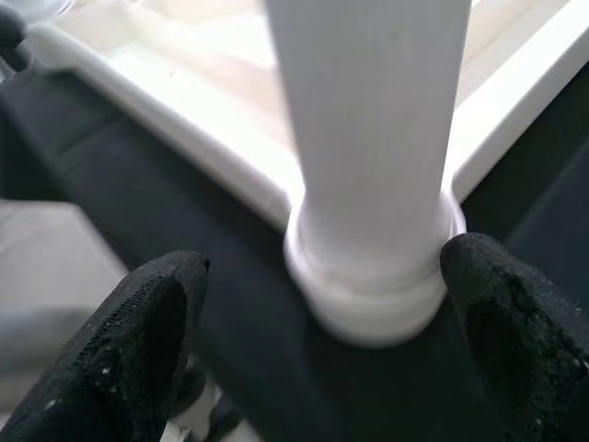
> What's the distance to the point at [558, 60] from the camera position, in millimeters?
144 millimeters
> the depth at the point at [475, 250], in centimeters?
8.4 centimeters
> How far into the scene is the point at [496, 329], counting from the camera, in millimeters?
72 millimeters
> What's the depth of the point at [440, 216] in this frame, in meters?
0.095 meters
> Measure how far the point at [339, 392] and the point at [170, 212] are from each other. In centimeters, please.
11.9 centimeters
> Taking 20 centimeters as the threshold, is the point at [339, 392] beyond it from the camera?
no
